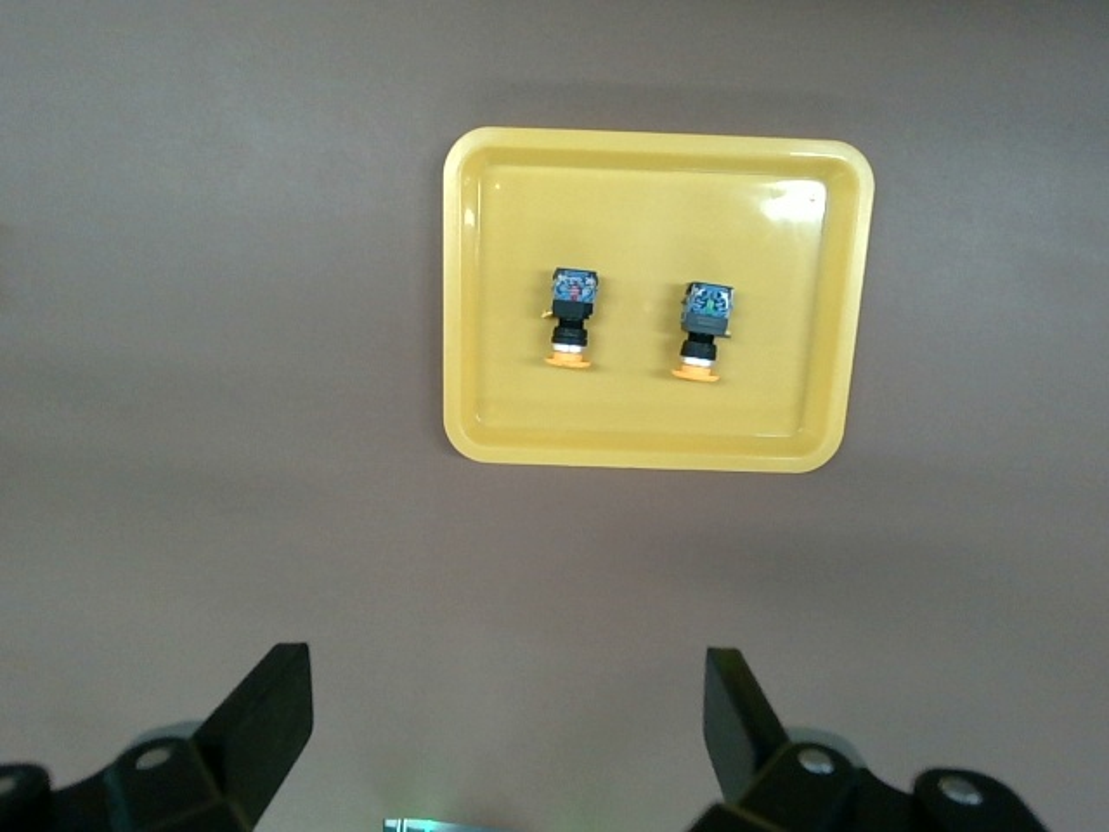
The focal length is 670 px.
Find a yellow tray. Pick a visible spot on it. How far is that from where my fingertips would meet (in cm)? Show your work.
Where the fingertips would meet: at (514, 663), depth ≈ 16.4 cm
Yellow tray: at (642, 434), depth ≈ 58.6 cm
Forward = object depth - fingertip depth = 58.6 - 16.4 = 42.2 cm
Right of the fingertips ≈ 8.3 cm
Down from the fingertips ≈ -4.6 cm
Distance = √(forward² + right² + down²) = √(42.2² + 8.3² + (-4.6)²) = 43.3 cm
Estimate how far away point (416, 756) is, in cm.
65.3
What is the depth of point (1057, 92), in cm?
52.4
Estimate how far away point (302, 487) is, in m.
0.595
